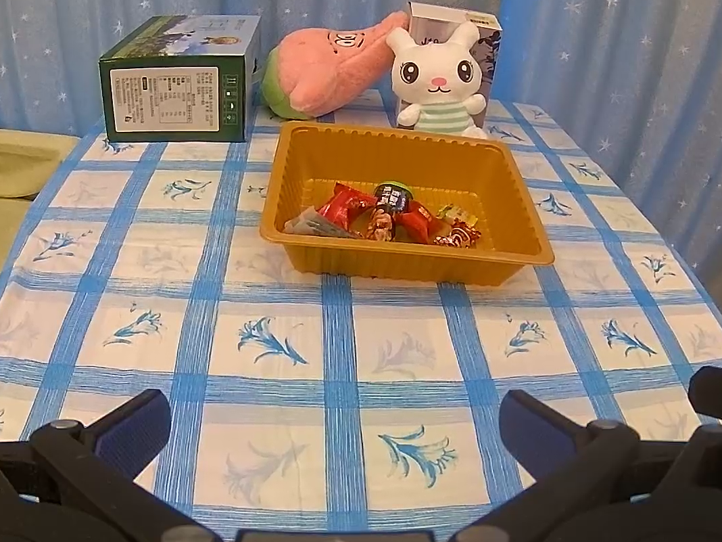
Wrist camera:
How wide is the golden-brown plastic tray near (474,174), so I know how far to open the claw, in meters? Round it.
about 0.27m
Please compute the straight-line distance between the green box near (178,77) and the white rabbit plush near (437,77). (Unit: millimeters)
about 342mm
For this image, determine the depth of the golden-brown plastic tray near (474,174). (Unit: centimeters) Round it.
about 60cm
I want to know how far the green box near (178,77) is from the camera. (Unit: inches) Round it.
about 24in
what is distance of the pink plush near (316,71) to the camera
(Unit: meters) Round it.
about 0.68m
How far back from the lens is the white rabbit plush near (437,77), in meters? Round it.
about 0.62m
